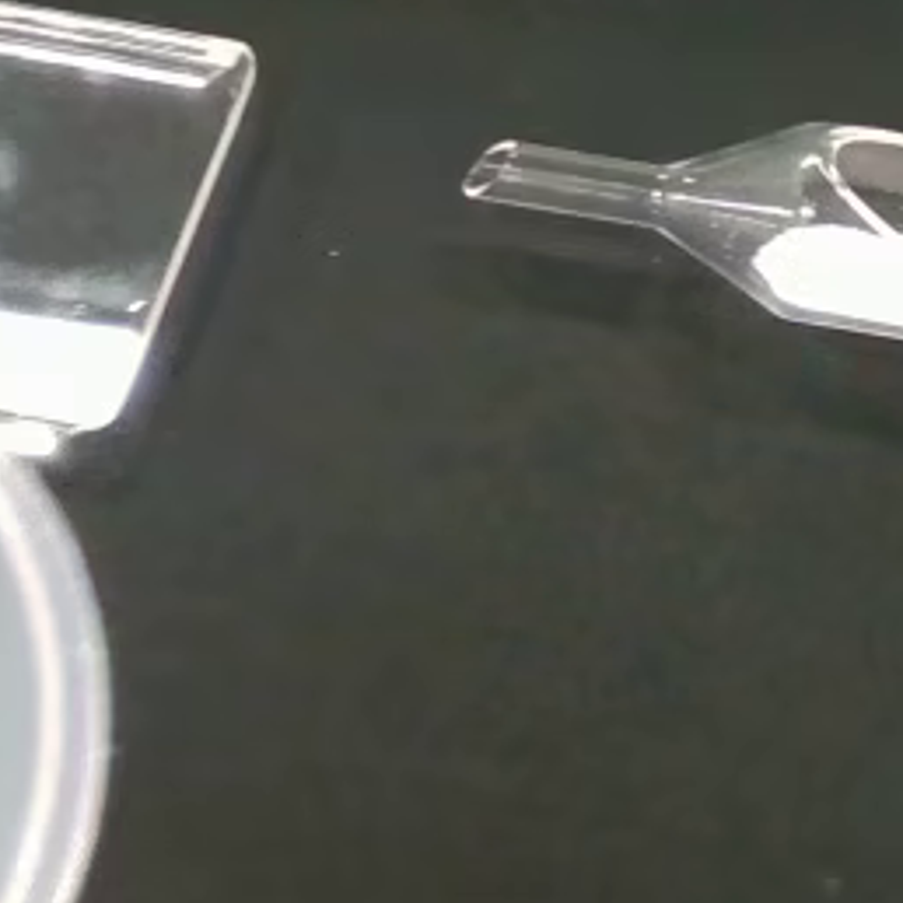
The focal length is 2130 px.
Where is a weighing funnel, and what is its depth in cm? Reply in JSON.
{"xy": [813, 243], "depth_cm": 37.7}
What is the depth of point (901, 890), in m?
0.316
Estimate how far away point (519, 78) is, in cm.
42.0
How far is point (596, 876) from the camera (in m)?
0.316
